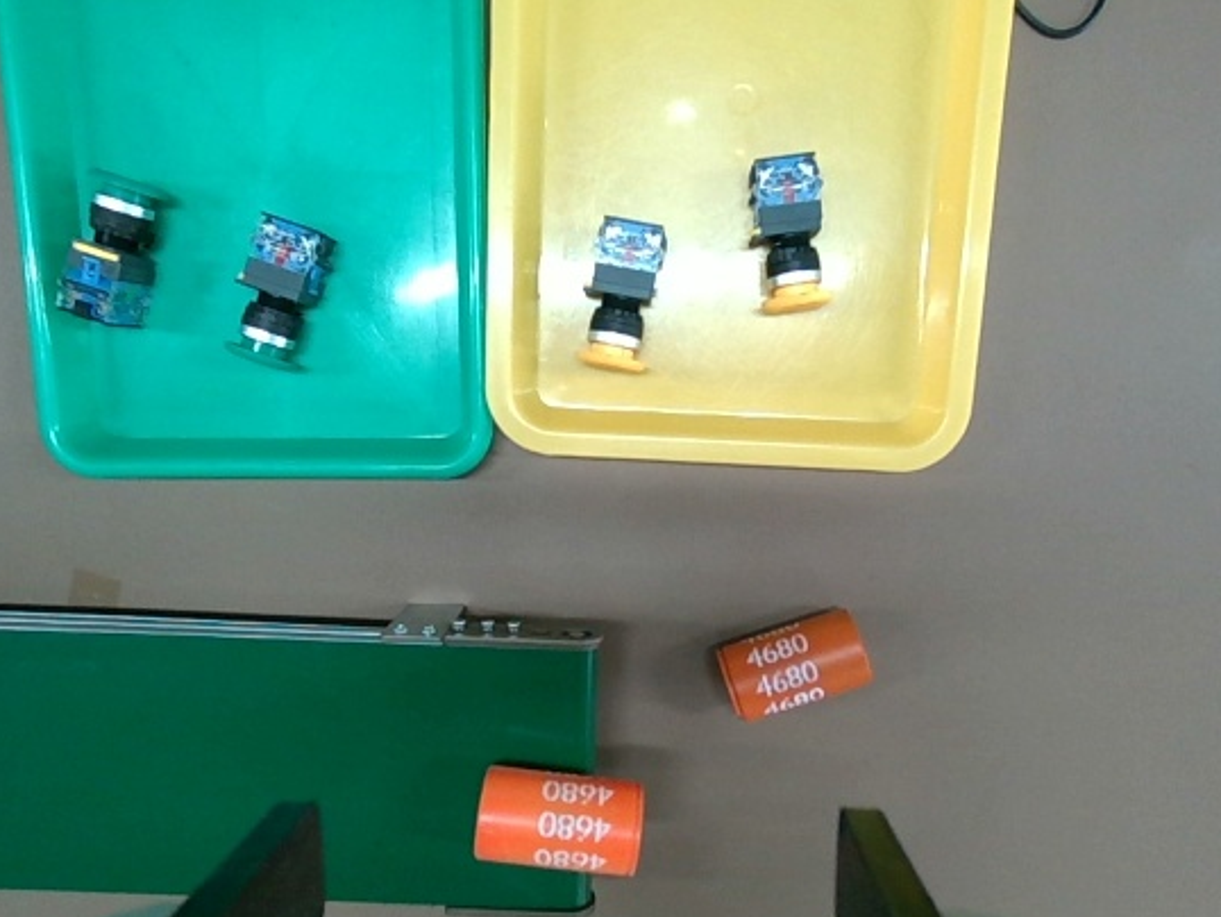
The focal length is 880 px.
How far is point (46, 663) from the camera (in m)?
0.458
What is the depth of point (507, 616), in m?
0.526
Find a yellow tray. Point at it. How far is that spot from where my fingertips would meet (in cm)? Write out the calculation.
Where the fingertips would meet: pixel (588, 829), depth ≈ 16.4 cm
Yellow tray: pixel (647, 76), depth ≈ 47.5 cm
Ahead = object depth - fingertip depth = 47.5 - 16.4 = 31.1 cm
Right of the fingertips ≈ 1.2 cm
Down from the fingertips ≈ -29.5 cm
Total distance = √(ahead² + right² + down²) = √(31.1² + 1.2² + (-29.5)²) = 42.9 cm
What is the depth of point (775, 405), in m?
0.504
